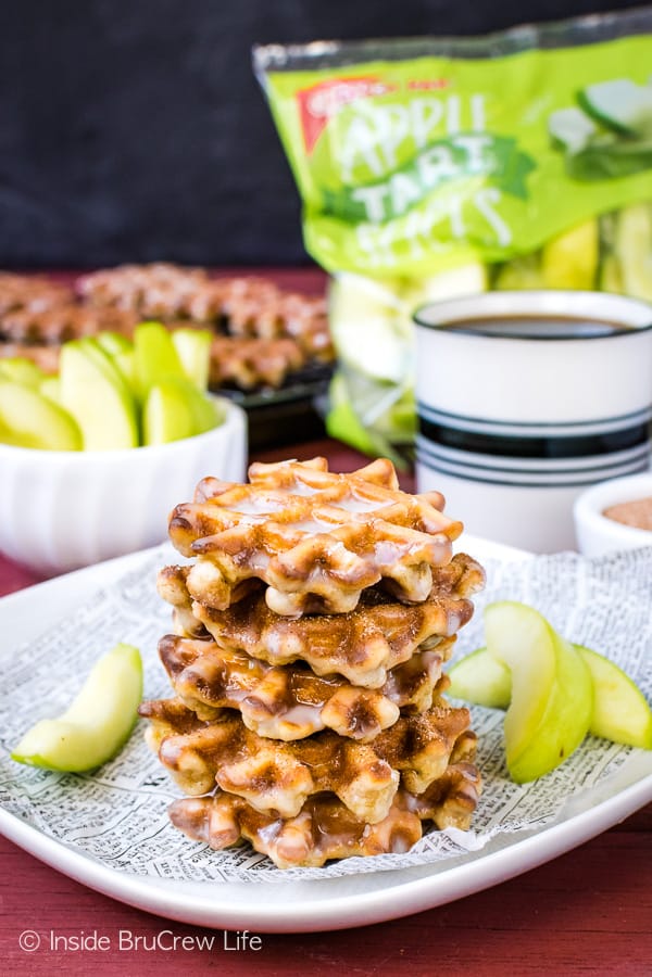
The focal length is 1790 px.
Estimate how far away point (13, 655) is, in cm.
58.0
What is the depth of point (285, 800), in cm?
47.0
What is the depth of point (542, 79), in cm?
74.0
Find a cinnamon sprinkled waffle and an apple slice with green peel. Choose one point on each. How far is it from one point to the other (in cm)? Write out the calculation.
Cinnamon sprinkled waffle: pixel (305, 758), depth ~ 47.9 cm
Apple slice with green peel: pixel (539, 689), depth ~ 51.8 cm
Difference in the image plane ~ 6.9 cm
Depth difference = 51.8 - 47.9 = 3.9 cm
Straight-line distance = sqrt(difference in the image plane**2 + depth difference**2) = sqrt(6.9**2 + 3.9**2) = 7.9 cm
